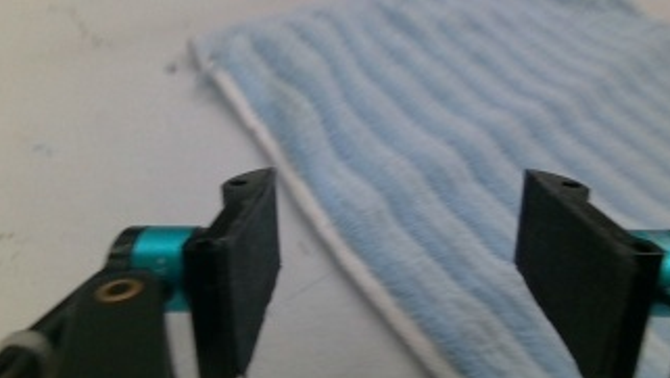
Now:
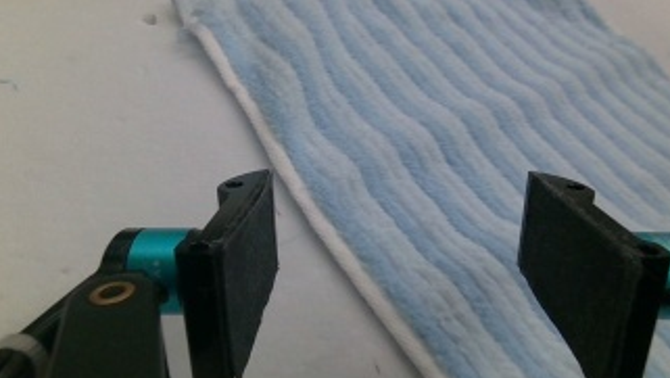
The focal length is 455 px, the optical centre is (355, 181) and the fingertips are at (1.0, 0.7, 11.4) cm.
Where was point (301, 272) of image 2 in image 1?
[332, 311]
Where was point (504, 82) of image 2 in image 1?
[533, 87]
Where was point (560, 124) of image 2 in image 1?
[598, 124]
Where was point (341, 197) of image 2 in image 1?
[368, 229]
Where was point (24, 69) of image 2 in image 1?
[56, 134]
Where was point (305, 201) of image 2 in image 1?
[332, 237]
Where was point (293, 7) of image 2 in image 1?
[308, 38]
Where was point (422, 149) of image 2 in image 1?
[450, 170]
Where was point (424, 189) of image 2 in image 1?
[455, 211]
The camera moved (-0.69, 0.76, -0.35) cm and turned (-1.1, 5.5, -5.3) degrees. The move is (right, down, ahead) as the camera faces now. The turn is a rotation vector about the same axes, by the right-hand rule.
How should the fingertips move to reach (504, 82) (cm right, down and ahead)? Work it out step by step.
Same point in image 1: (533, 87)
Lens distortion: small
Without the rotation = (533, 87) rotated by (1.1, -5.5, 5.3) degrees = (493, 96)
Parallax in y = 96 - 82 = 14 px
Pixels from centre = 96 - 181 = -85 px
Depth = (focal length * move down - pixels from centre * move ahead) / parallax = (455 * 0.76 - (-85) * (-0.35)) / 14 = (345.8 - 29.75) / 14 = 316.05 / 14 = 22.6 cm
Right of the camera = (x - centre x) * depth / focal length = (504 - 355) * 22.6 / 455 = 7.4 cm
Down from the camera = (y - centre y) * depth / focal length = (82 - 181) * 22.6 / 455 = -4.9 cm
Offset = (right, down, depth) - fingertips = (7.4, -4.9, 22.6) - (1.0, 0.7, 11.4) = (6.4, -5.6, 11.2) cm
Is that point where the fingertips would close? no
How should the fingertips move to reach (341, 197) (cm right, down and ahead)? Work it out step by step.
Same point in image 1: (368, 229)
Lens distortion: small
Without the rotation = (368, 229) rotated by (1.1, -5.5, 5.3) degrees = (320, 219)
Parallax in y = 219 - 197 = 22 px
Pixels from centre = 219 - 181 = 38 px
Depth = (focal length * move down - pixels from centre * move ahead) / parallax = (455 * 0.76 - 38 * (-0.35)) / 22 = (345.8 - (-13.3)) / 22 = 359.1 / 22 = 16.3 cm
Right of the camera = (x - centre x) * depth / focal length = (341 - 355) * 16.3 / 455 = -0.5 cm
Down from the camera = (y - centre y) * depth / focal length = (197 - 181) * 16.3 / 455 = 0.6 cm
Offset = (right, down, depth) - fingertips = (-0.5, 0.6, 16.3) - (1.0, 0.7, 11.4) = (-1.5, -0.1, 4.9) cm
Is that point where the fingertips would close? no
